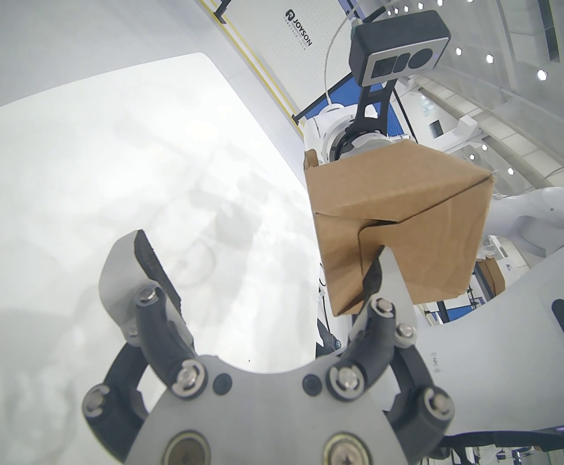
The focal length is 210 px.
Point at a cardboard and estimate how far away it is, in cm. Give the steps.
Location: (410, 197)
Endpoints: (317, 234), (488, 208)
Size in pixels = √((488 - 317)² + (234 - 208)²) = 173 px
True size ≈ 8.2 cm
Distance from the camera = focal length × true size / size in pixels = 210 × 8.2 / 173 = 10.0 cm
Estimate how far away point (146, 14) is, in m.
1.33
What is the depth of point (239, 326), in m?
0.31
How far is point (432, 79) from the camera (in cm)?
504.0
